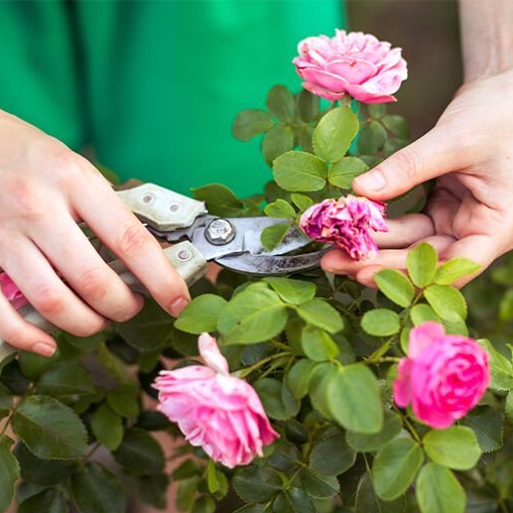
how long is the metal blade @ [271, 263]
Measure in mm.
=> It comes to about 54 millimetres.
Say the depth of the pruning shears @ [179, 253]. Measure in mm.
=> It's about 603 millimetres away.
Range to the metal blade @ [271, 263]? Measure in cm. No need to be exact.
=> That's 61 centimetres.
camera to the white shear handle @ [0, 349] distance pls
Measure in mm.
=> I'd estimate 571 millimetres.
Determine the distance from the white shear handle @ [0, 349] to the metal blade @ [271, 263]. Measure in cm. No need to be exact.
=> 15 centimetres
